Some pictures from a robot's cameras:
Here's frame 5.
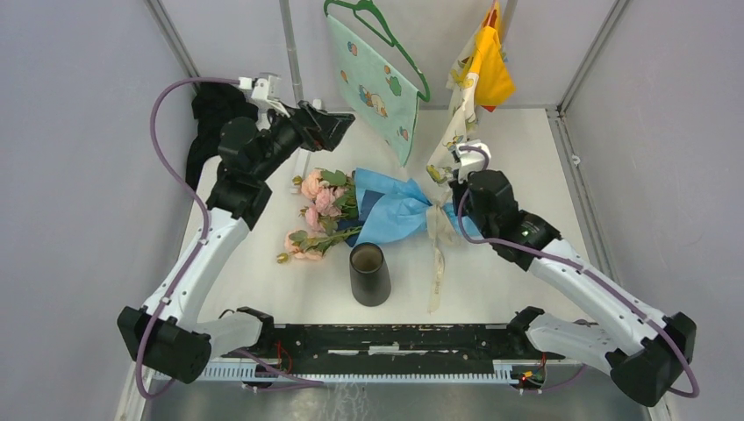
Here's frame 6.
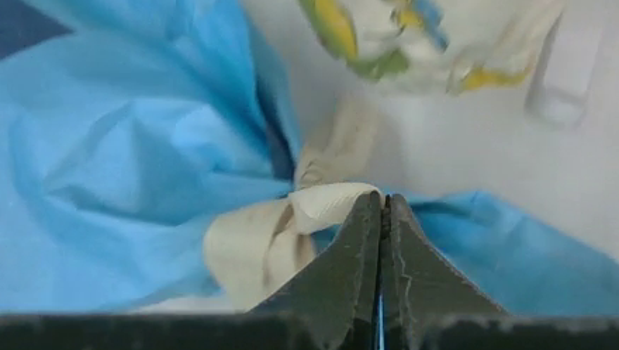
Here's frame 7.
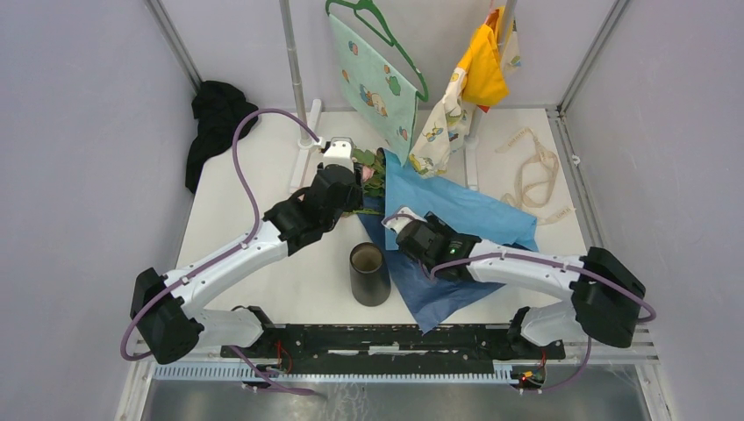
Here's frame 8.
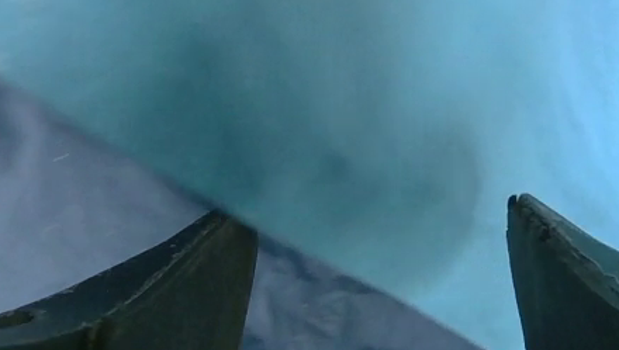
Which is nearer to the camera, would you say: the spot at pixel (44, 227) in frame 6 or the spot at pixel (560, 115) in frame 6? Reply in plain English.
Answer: Of the spot at pixel (44, 227) in frame 6 and the spot at pixel (560, 115) in frame 6, the camera is closer to the spot at pixel (44, 227) in frame 6.
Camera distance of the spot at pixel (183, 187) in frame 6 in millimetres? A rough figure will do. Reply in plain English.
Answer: The z-distance from the camera to the spot at pixel (183, 187) in frame 6 is 293 millimeters.
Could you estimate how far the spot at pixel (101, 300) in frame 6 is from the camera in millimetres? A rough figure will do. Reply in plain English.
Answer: The distance from the camera to the spot at pixel (101, 300) in frame 6 is 283 millimeters.
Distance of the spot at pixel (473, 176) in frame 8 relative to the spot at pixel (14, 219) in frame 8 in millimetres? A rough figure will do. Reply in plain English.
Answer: Straight-line distance, the spot at pixel (14, 219) in frame 8 to the spot at pixel (473, 176) in frame 8: 146 millimeters.
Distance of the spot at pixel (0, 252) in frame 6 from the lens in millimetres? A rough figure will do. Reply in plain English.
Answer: The picture puts the spot at pixel (0, 252) in frame 6 at a depth of 279 millimeters.
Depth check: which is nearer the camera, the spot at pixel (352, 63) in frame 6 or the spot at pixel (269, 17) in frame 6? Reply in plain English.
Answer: Checking the spot at pixel (352, 63) in frame 6 against the spot at pixel (269, 17) in frame 6, the one with less depth is the spot at pixel (352, 63) in frame 6.
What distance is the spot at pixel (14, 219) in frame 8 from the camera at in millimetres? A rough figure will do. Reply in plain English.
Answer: Measured from the camera, the spot at pixel (14, 219) in frame 8 is 184 millimeters away.
